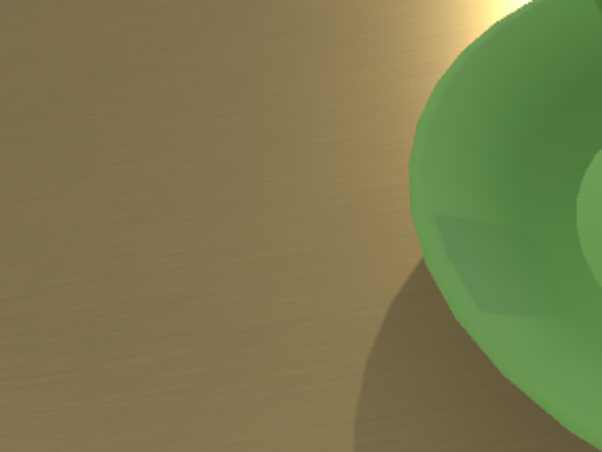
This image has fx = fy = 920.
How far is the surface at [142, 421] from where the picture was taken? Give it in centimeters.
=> 18.7cm.
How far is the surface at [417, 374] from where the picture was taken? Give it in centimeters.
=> 18.5cm.
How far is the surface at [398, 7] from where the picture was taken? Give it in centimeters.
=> 27.3cm.
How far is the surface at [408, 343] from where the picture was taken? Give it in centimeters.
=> 19.0cm.
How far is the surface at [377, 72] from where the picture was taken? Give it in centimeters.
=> 25.3cm.
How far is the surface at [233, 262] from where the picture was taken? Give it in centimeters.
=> 21.2cm.
